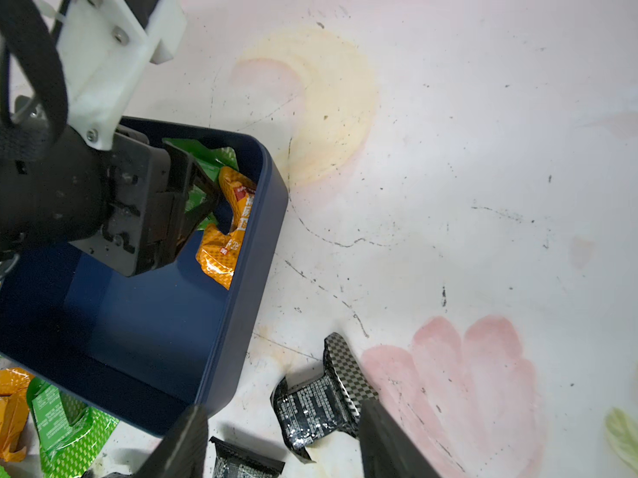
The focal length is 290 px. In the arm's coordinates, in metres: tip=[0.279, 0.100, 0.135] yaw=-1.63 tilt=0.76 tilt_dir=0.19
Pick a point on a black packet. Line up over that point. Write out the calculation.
Black packet: pixel (318, 401)
Going straight down, the gripper lands at: (317, 379)
Error right in the picture ≈ 0.001 m
Error up in the picture ≈ -0.012 m
Picture right, in the arm's axes = (cos(yaw), sin(yaw)) = (cos(-1.63), sin(-1.63)) = (-0.059, -0.998)
Picture up, in the arm's axes = (-sin(yaw), cos(yaw)) = (0.998, -0.059)
Move = error right × picture right + error up × picture up = 0.001 × (-0.059, -0.998) + (-0.012) × (0.998, -0.059) = (-0.012, 0.000) m
Goal = tip + move = (0.279, 0.100) + (-0.012, 0.000) = (0.267, 0.100) m
Distance to move = √((-0.012)² + 0.000²) = 0.012 m
Lined up before the move (within 0.02 m)? 0.012 < 0.02, so yes
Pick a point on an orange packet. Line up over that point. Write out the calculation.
Orange packet: pixel (224, 250)
Going straight down, the gripper lands at: (317, 379)
Error right in the picture ≈ -0.063 m
Error up in the picture ≈ 0.082 m
Picture right, in the arm's axes = (cos(yaw), sin(yaw)) = (cos(-1.63), sin(-1.63)) = (-0.059, -0.998)
Picture up, in the arm's axes = (-sin(yaw), cos(yaw)) = (0.998, -0.059)
Move = error right × picture right + error up × picture up = -0.063 × (-0.059, -0.998) + 0.082 × (0.998, -0.059) = (0.086, 0.058) m
Goal = tip + move = (0.279, 0.100) + (0.086, 0.058) = (0.365, 0.158) m
Distance to move = √(0.086² + 0.058²) = 0.104 m
Lined up before the move (within 0.02 m)? 0.104 ≥ 0.02, so no
